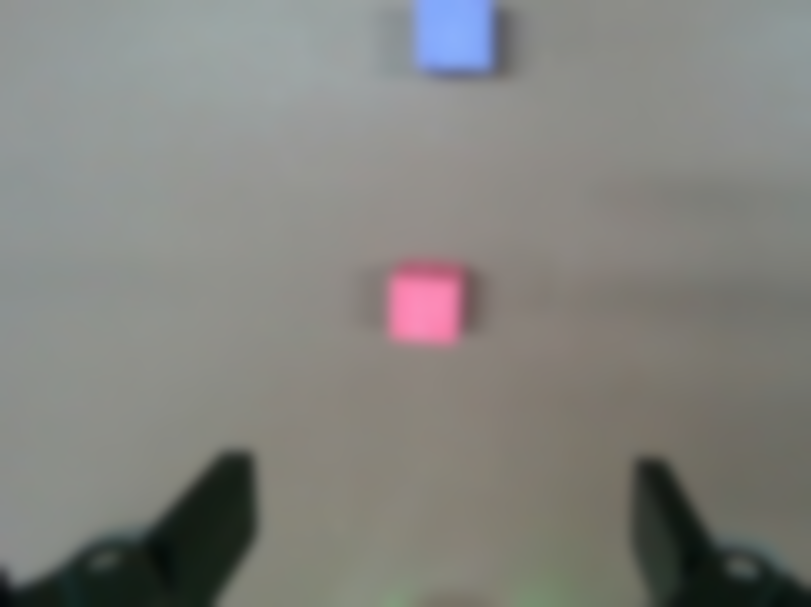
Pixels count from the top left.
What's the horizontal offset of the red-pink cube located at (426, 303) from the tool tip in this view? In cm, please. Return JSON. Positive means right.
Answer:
{"right_cm": -4.3}
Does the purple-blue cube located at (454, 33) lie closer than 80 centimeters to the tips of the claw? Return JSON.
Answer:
{"result": true}
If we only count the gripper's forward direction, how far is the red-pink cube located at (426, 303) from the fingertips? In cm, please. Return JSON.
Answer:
{"result_cm": 40.7}
